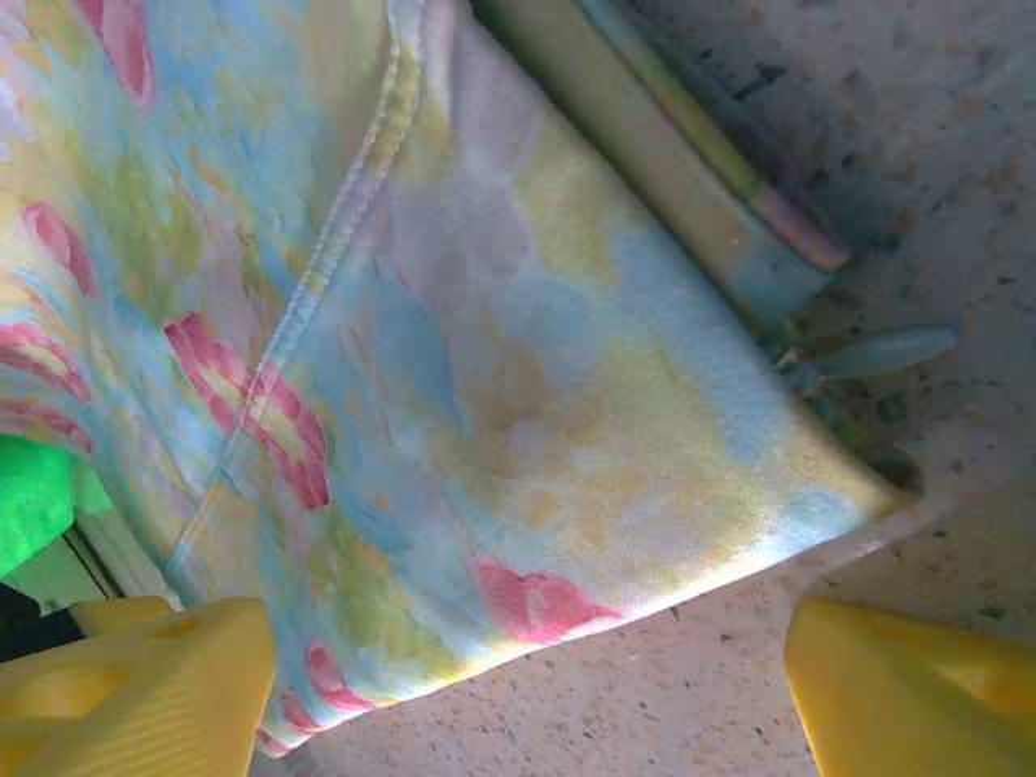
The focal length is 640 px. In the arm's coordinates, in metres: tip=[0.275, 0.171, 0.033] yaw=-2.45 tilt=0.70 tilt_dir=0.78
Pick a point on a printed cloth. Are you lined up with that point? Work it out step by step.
Printed cloth: at (394, 376)
Spot straight below the gripper: (562, 597)
Offset right in the image ≈ -0.039 m
Offset up in the image ≈ 0.025 m
Image right, in the arm's axes = (cos(yaw), sin(yaw)) = (cos(-2.45), sin(-2.45)) = (-0.770, -0.638)
Image up, in the arm's axes = (-sin(yaw), cos(yaw)) = (0.638, -0.770)
Move = offset right × image right + offset up × image up = -0.039 × (-0.770, -0.638) + 0.025 × (0.638, -0.770) = (0.046, 0.006) m
Goal = tip + move = (0.275, 0.171) + (0.046, 0.006) = (0.321, 0.177) m
Length of the move = √(0.046² + 0.006²) = 0.046 m
Lined up (within 0.02 m)? 0.046 ≥ 0.02, so no
